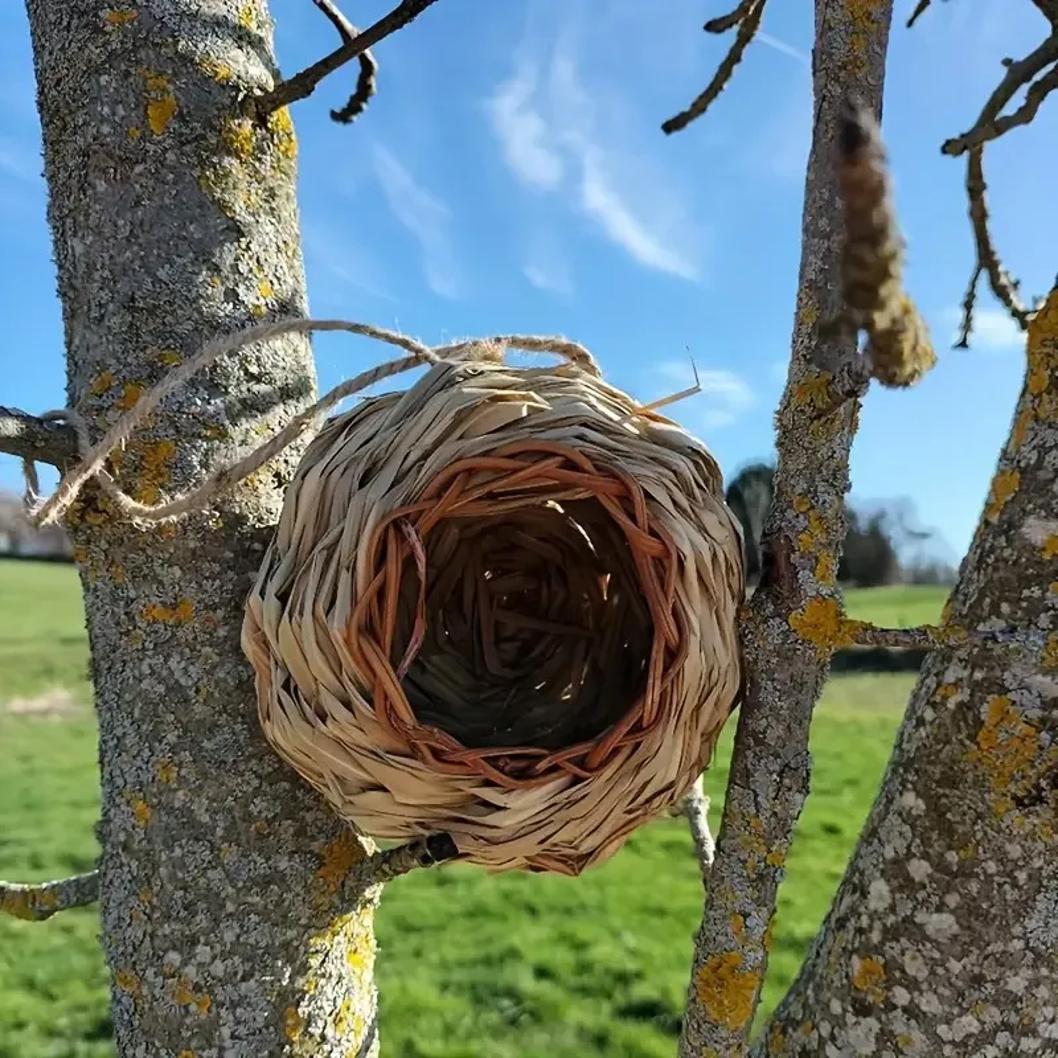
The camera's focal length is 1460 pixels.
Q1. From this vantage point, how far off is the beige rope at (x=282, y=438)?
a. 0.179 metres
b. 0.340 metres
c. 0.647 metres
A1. b

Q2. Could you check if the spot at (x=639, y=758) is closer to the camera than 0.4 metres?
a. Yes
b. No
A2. a

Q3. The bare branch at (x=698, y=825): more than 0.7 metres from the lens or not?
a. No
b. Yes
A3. a

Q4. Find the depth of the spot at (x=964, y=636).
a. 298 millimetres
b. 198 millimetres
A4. a

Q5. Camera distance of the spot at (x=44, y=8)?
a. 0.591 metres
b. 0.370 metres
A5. b

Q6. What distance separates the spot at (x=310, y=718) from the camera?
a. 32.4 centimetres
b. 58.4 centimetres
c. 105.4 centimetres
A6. a

